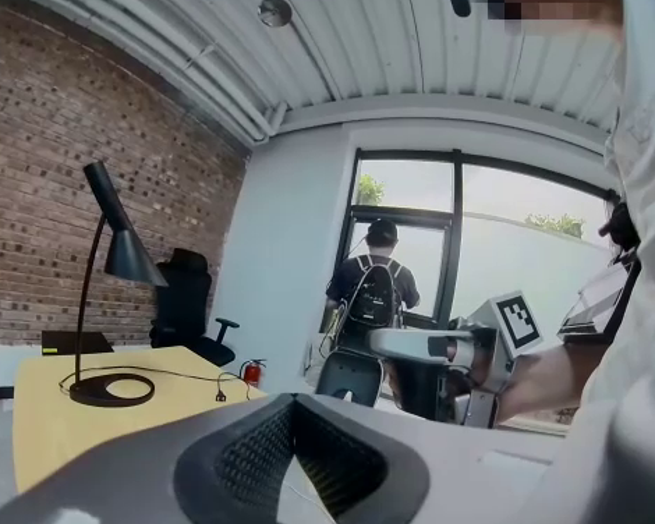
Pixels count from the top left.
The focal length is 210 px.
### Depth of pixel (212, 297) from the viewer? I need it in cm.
193.6 cm

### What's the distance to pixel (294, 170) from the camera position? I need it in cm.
201.5 cm

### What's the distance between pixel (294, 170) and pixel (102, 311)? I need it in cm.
205.6 cm

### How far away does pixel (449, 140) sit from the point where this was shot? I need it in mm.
1699 mm

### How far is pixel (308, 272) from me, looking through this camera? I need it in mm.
1730 mm

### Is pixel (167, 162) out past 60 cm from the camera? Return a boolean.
True

